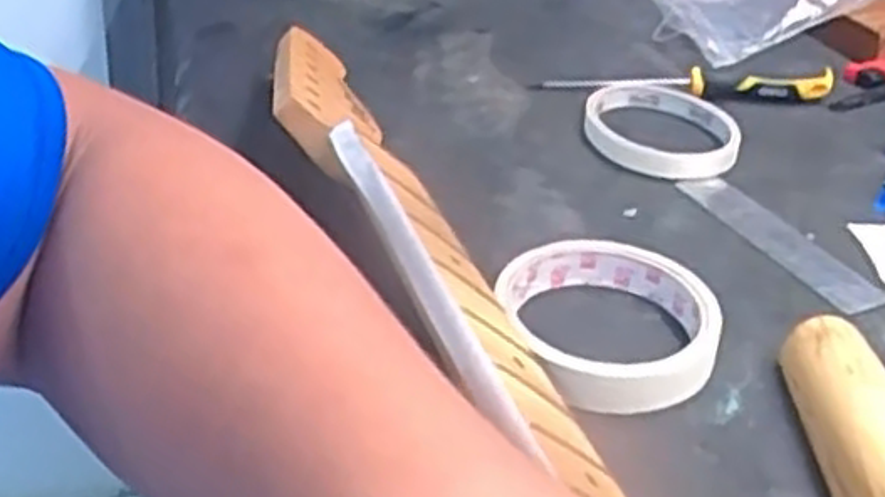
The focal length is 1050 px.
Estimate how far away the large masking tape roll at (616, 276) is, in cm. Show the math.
Edge pixels: (502, 307), (721, 308)
Actual size: about 9.0 cm
Size in the image = sqrt((721 - 502)^2 + (308 - 307)^2) = 219 px
Depth = focal length * actual size / size in the image = 1050 * 9.0 / 219 = 43.2 cm
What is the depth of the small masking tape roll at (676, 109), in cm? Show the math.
Edge pixels: (582, 120), (739, 146)
Actual size: about 8.7 cm
Size in the image = sqrt((739 - 582)^2 + (146 - 120)^2) = 159 px
Depth = focal length * actual size / size in the image = 1050 * 8.7 / 159 = 57.5 cm
